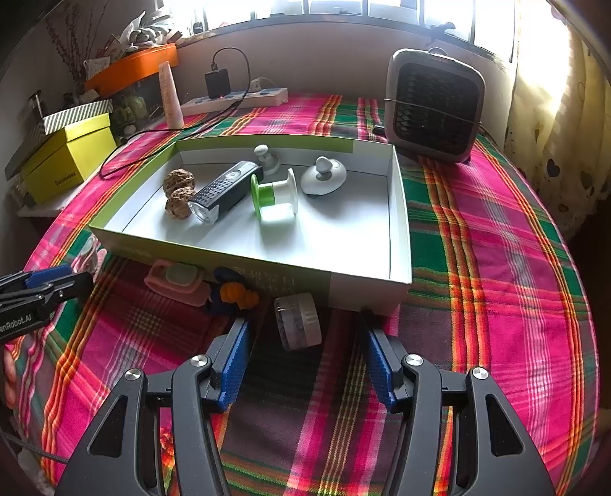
**Question:** Is the green spool at column 269, row 193 nearer the camera than the spot at column 299, row 321, or is it the reverse?
**Answer:** spot at column 299, row 321

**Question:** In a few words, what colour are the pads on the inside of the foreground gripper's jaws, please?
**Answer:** They are blue.

**Question:** Find the depth of the spot at column 225, row 191. Use centimeters. Number only.
**Answer:** 16.7

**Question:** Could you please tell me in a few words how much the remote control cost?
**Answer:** Sorry, I can't tell its price.

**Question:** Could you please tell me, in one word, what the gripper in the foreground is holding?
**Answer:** Nothing

**Question:** Give the depth of the spot at pixel column 455, row 336 relative to the camera. Use centimeters. Number only.
**Answer:** 11.4

